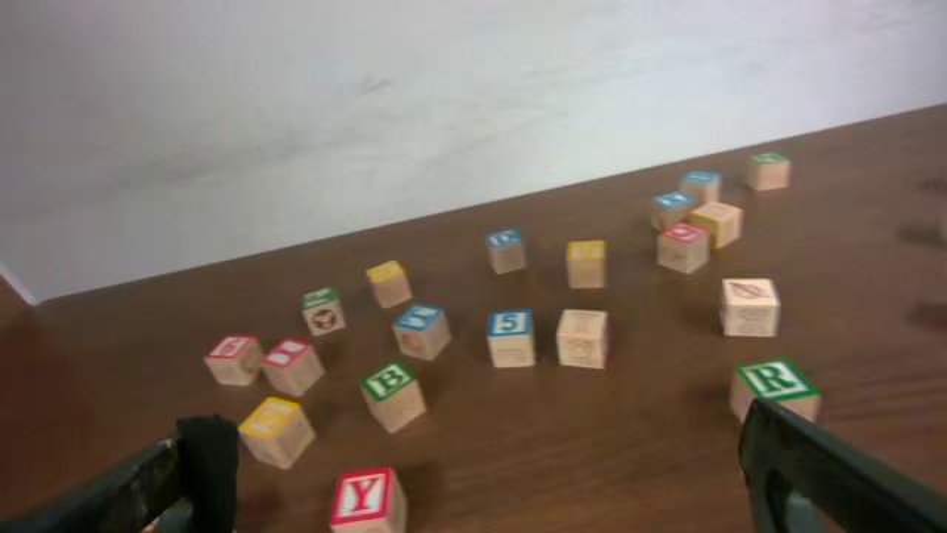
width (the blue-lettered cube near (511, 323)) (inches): 1.2
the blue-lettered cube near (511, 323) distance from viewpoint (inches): 13.8
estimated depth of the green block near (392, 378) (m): 0.324
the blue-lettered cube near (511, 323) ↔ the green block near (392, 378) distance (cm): 9.2
